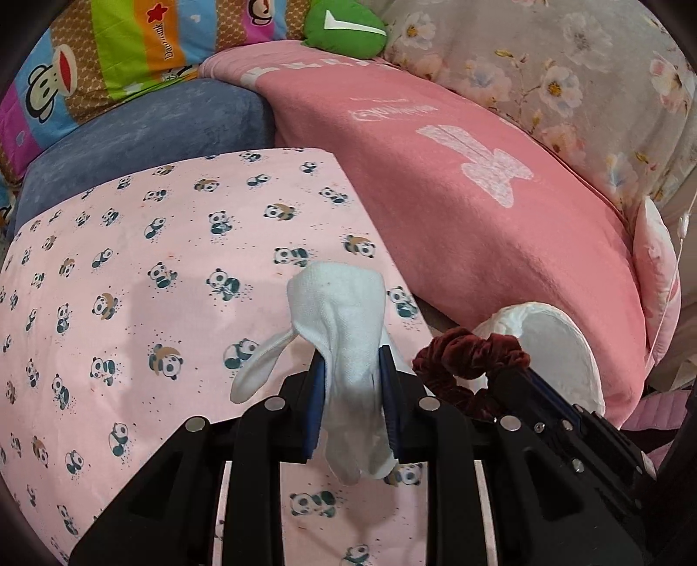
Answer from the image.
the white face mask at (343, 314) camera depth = 10.8 cm
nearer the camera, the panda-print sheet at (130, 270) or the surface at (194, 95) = the panda-print sheet at (130, 270)
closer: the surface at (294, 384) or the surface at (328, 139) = the surface at (294, 384)
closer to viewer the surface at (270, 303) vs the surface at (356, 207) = the surface at (270, 303)
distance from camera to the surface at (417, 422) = 7.0 cm
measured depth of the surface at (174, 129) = 40.6 cm
